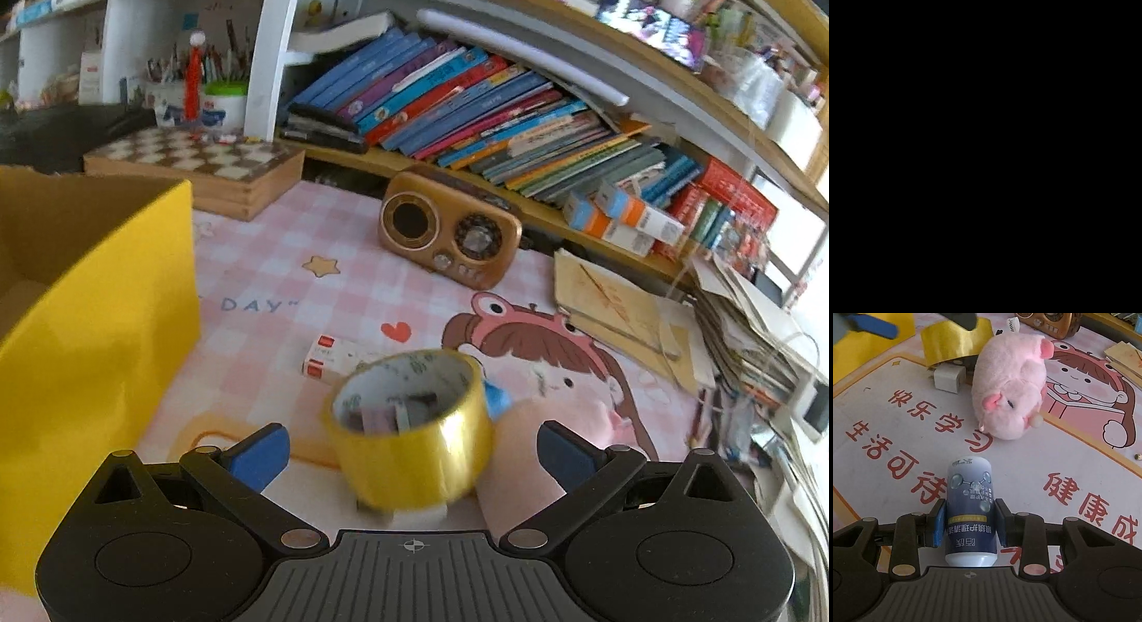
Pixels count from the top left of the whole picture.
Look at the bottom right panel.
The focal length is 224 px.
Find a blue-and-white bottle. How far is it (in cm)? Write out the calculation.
Location: (970, 508)
Edges: (946, 511), (994, 511)
Apparent span = 994 - 946 = 48 px
Actual span: about 2.7 cm
Distance = focal length * actual span / apparent span = 224 * 2.7 / 48 = 12.6 cm
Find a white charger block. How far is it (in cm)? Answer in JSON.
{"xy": [947, 378], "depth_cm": 23.4}
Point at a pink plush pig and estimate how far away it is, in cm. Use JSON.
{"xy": [1011, 387], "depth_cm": 17.7}
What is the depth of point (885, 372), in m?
0.288
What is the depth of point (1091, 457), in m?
0.197
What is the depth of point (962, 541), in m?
0.110
